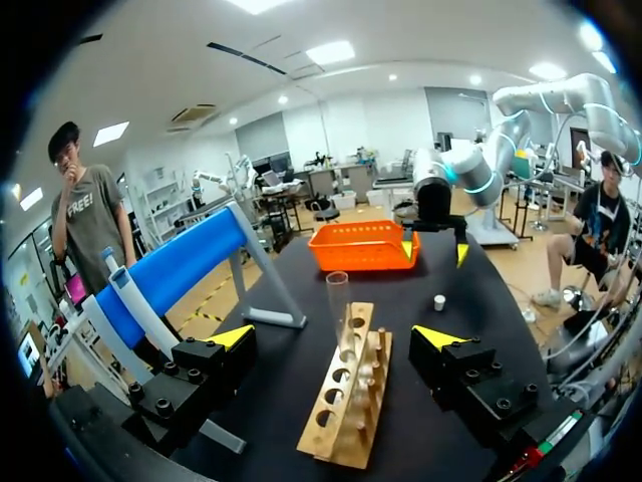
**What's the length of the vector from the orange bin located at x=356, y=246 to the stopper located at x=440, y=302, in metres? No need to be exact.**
0.24 m or so.

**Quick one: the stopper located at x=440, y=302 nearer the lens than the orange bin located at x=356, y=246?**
Yes

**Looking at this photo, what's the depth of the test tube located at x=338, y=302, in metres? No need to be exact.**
That's 0.19 m.

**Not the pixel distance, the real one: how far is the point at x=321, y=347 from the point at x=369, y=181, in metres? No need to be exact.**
It comes to 3.66 m.

